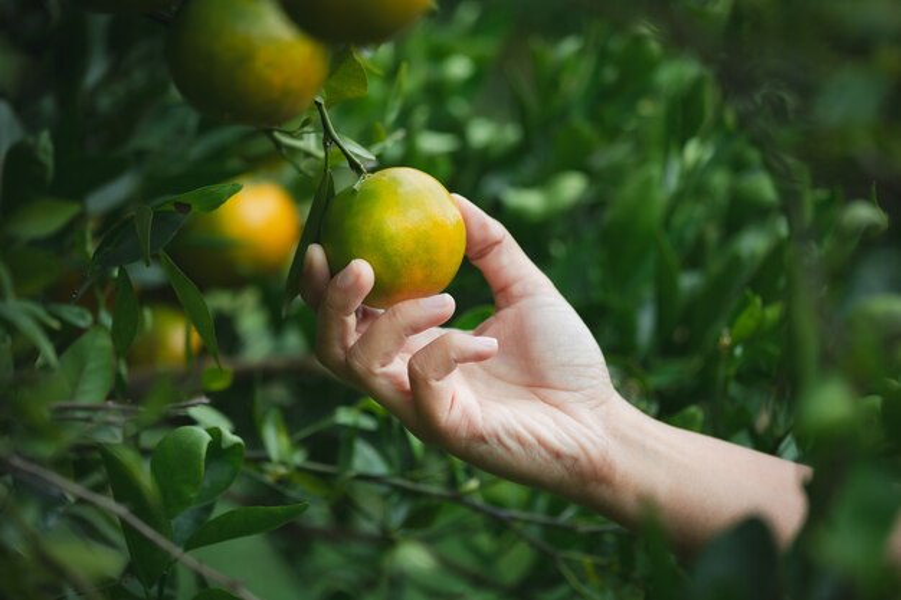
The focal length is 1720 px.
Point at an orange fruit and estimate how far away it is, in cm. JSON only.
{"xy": [396, 233], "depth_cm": 65.9}
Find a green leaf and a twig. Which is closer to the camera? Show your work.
Green leaf: at (308, 236), depth ≈ 67.6 cm
Twig: at (464, 501), depth ≈ 85.8 cm
Comparison: 67.6 < 85.8
Closer: green leaf
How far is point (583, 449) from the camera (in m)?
0.752
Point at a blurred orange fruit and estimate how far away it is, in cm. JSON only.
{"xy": [241, 238], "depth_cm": 94.5}
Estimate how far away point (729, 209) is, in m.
1.067
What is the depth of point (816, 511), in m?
0.493
